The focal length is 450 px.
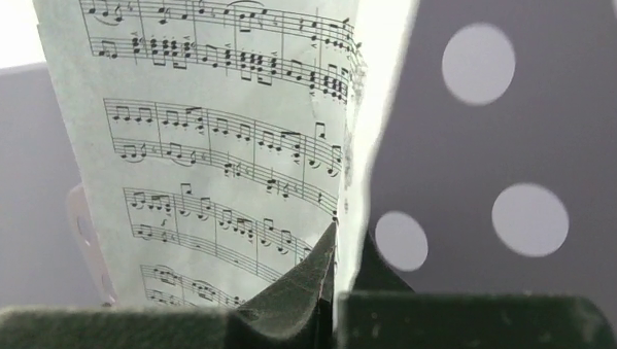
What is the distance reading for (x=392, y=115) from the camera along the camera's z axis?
13.1 cm

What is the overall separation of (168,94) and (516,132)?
0.362ft

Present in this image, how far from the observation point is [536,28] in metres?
0.10

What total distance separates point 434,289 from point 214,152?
0.286 ft

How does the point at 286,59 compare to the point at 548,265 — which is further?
the point at 286,59

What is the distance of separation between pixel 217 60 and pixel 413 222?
3.12 inches

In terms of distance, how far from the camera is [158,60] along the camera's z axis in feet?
0.49

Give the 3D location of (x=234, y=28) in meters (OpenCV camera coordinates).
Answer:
(-0.022, -0.043, 0.136)

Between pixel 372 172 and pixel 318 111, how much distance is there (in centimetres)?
2.6

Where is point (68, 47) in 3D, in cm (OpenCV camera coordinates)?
(-7.7, -4.1, 15.4)

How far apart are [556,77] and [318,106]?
0.218 feet

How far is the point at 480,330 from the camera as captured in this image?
0.101ft

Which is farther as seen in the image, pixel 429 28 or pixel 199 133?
pixel 199 133

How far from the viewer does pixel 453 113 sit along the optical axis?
4.61 inches

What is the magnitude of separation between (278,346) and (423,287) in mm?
107

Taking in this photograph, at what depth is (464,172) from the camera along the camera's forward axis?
0.390ft

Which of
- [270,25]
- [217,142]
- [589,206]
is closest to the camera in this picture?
[589,206]

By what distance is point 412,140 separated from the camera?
129 mm

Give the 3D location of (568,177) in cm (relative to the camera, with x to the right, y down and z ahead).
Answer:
(6.1, 0.1, 9.9)

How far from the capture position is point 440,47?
0.379 ft

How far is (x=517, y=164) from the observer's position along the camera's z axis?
10.7 cm

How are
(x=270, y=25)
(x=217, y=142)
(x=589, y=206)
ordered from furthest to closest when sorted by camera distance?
(x=217, y=142)
(x=270, y=25)
(x=589, y=206)

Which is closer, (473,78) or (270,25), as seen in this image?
(473,78)
